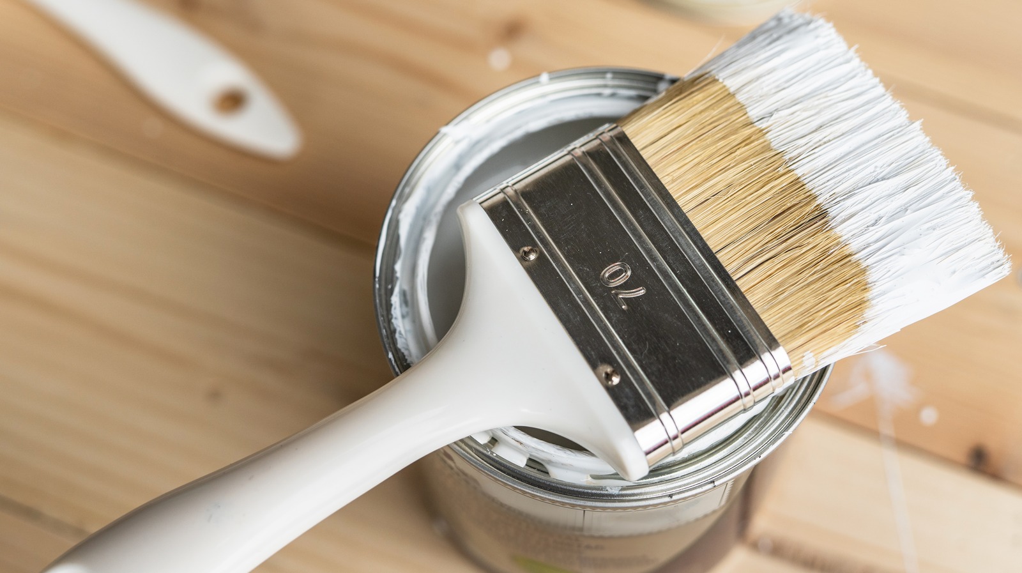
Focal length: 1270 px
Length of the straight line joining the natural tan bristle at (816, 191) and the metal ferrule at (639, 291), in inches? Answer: approximately 1.9 in
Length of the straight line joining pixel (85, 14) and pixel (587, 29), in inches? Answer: approximately 6.7 in
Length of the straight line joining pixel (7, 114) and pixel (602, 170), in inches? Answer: approximately 9.0 in
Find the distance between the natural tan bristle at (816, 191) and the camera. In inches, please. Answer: approximately 11.5 in
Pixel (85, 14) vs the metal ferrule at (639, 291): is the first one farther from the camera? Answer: yes
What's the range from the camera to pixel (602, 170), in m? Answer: approximately 0.297 m
